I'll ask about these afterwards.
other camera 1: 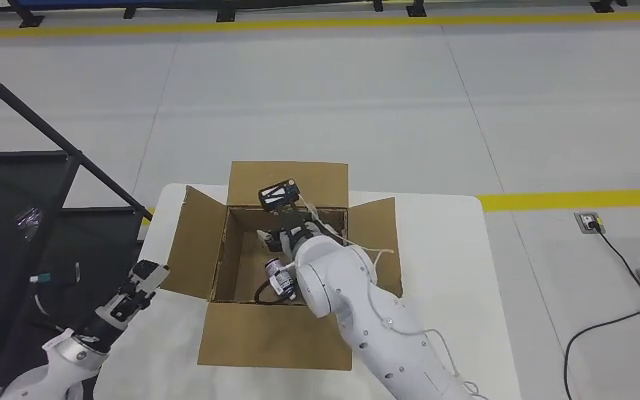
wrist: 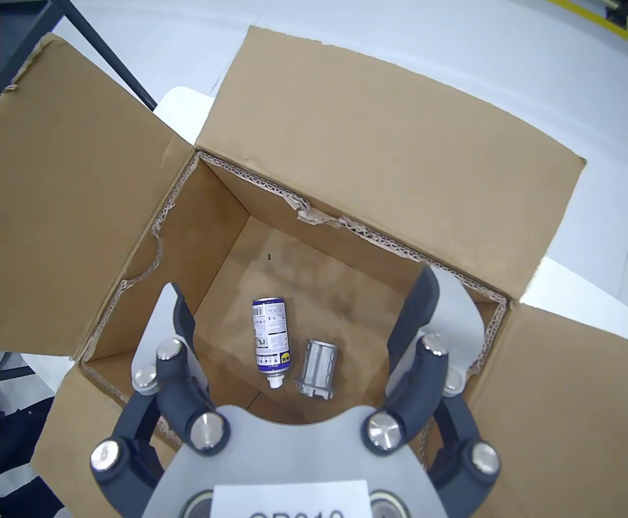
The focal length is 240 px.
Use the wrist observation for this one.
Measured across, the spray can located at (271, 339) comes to 44 millimeters.
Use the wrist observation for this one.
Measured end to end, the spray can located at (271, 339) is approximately 114 millimeters.
